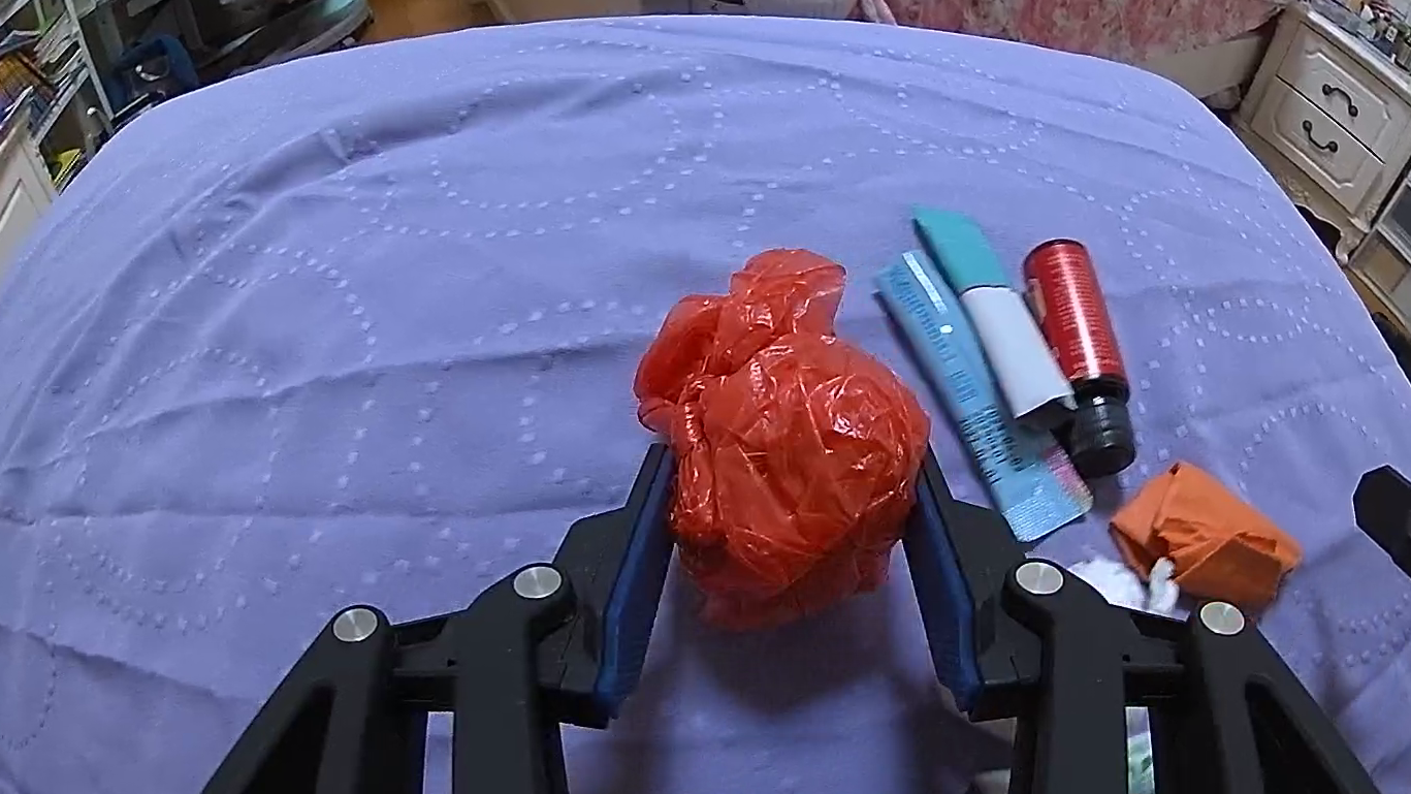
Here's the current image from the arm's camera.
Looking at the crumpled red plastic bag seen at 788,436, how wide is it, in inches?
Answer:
Somewhere near 1.7in.
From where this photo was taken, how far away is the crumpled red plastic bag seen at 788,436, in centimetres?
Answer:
Roughly 10.1cm.
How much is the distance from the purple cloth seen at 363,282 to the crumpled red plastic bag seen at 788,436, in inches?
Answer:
That's roughly 6.3in.
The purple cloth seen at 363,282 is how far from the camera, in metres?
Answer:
Looks like 0.175m.
